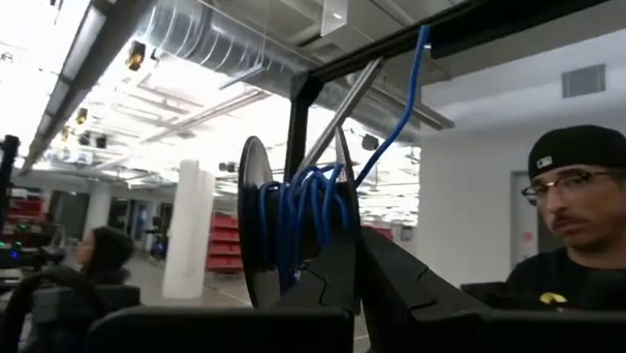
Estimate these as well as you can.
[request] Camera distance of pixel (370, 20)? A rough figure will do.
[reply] ~1.85 m
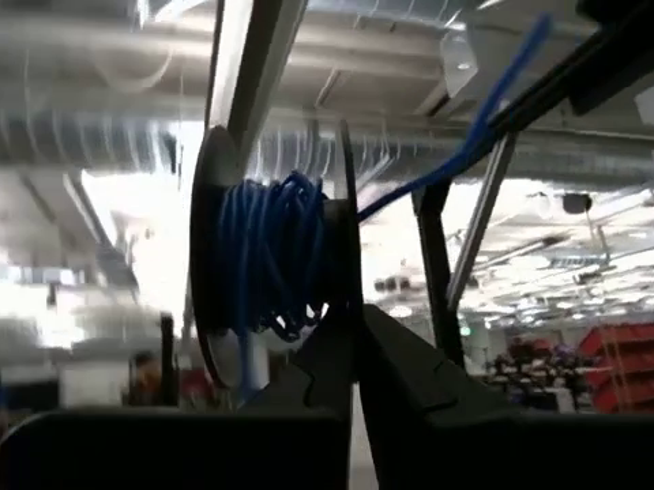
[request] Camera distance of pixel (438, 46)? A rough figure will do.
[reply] ~2.28 m
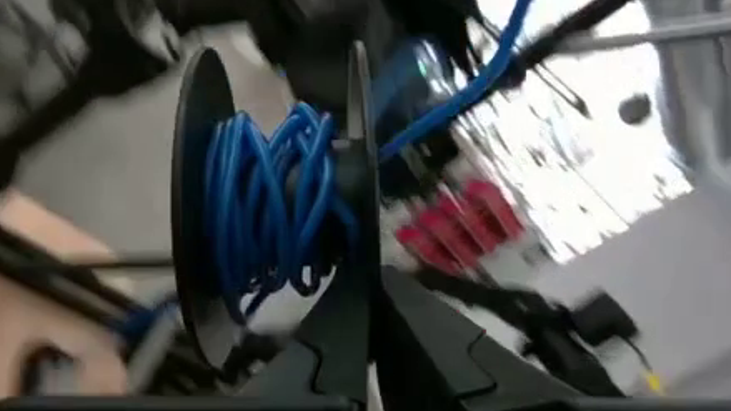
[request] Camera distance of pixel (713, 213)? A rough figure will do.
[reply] ~3.40 m
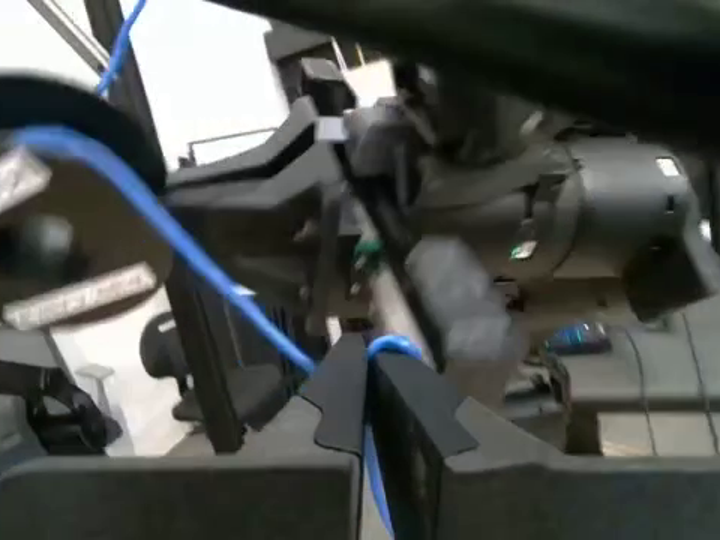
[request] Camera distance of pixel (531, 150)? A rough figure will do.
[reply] ~0.17 m
